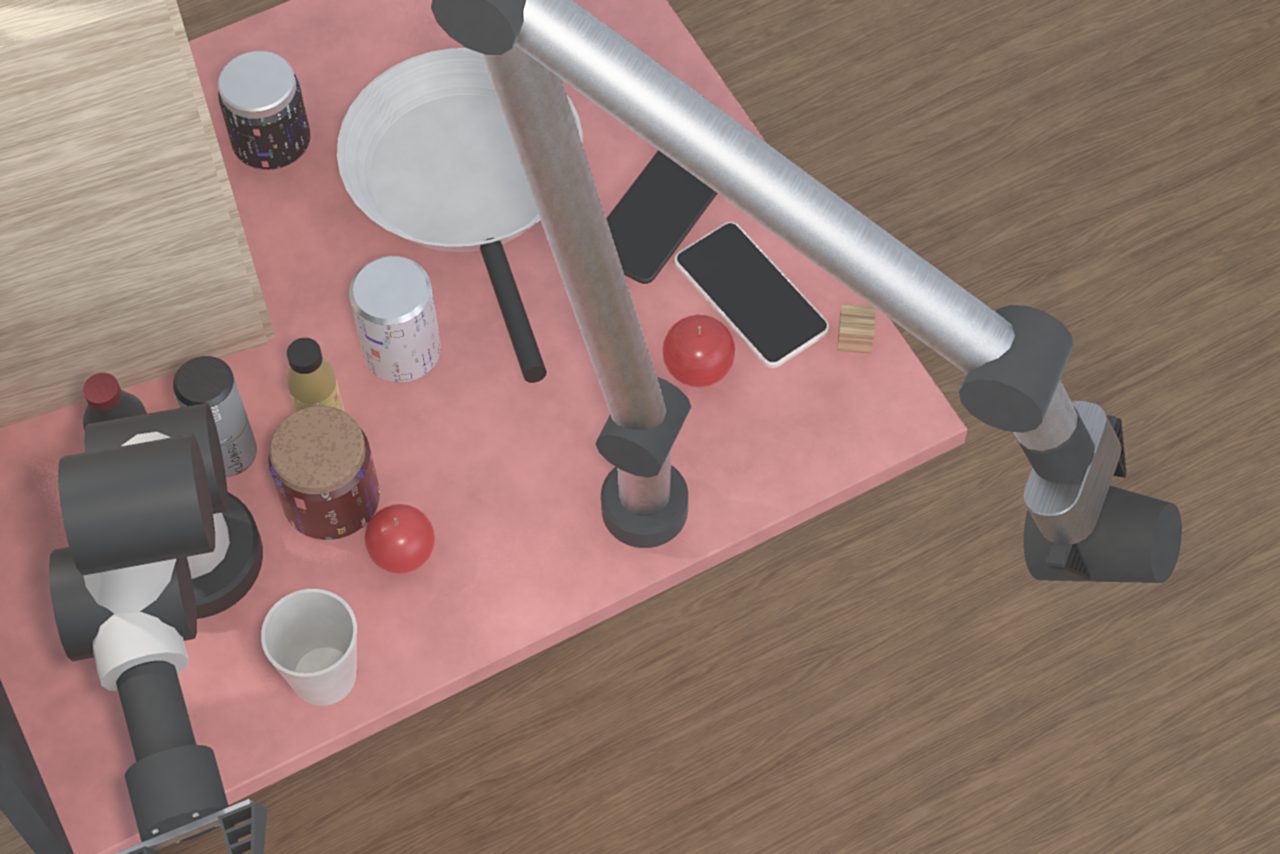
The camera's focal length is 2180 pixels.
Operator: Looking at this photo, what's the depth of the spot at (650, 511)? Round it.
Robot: 1.9 m.
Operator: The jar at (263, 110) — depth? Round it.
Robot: 2.1 m.
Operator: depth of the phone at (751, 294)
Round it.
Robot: 2.1 m.
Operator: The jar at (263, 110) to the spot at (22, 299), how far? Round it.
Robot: 0.3 m.
